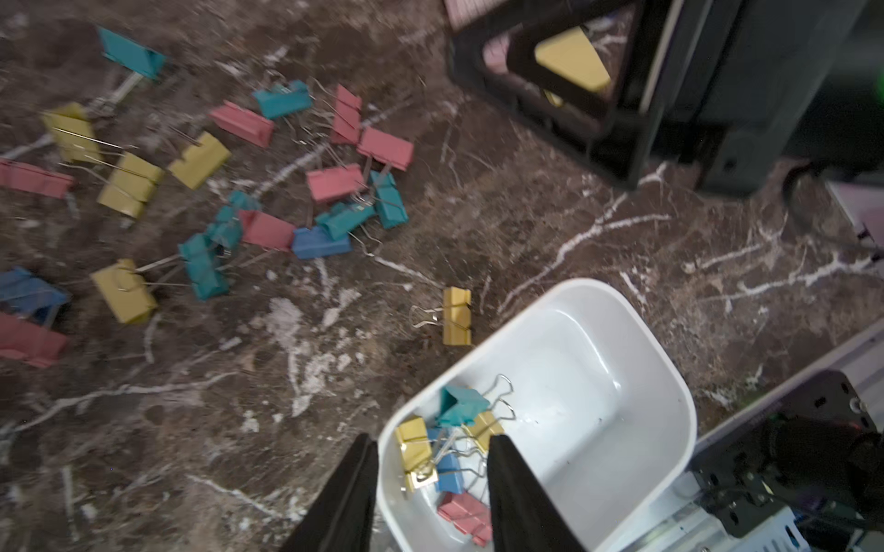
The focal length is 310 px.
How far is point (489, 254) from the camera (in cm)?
32.5
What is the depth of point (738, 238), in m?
0.355
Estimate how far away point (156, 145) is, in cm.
31.3
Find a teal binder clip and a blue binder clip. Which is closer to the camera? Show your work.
Teal binder clip: pixel (464, 403), depth ≈ 25.0 cm
Blue binder clip: pixel (127, 52), depth ≈ 31.1 cm
Depths: 25.0 < 31.1
Closer to the camera: teal binder clip
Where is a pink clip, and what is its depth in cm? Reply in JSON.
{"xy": [241, 121], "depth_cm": 30.9}
